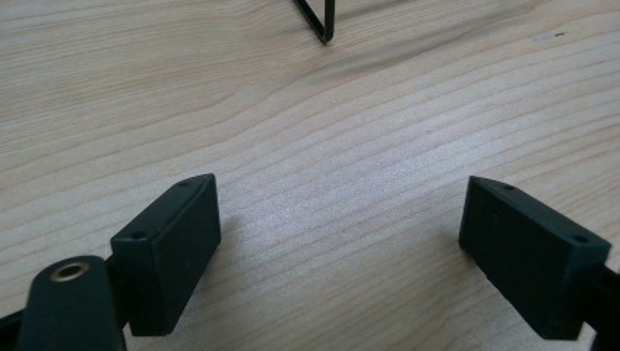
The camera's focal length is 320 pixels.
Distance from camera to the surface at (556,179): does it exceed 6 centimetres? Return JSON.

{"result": true}

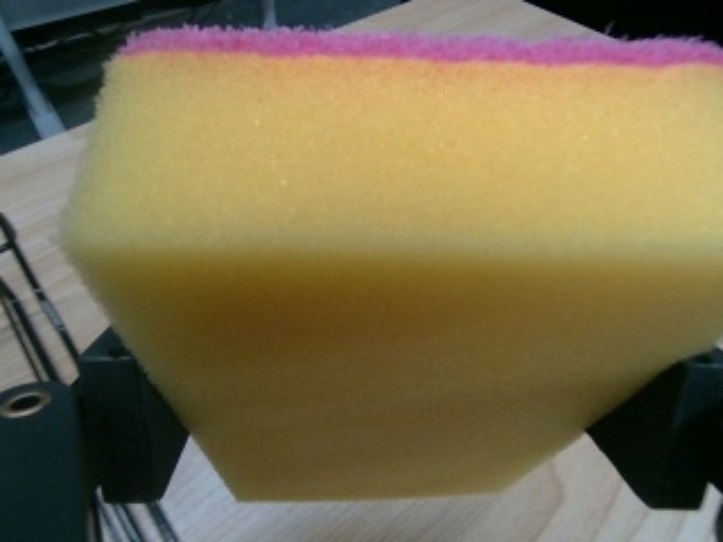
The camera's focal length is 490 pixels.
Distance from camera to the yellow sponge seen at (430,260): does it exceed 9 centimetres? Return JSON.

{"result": false}

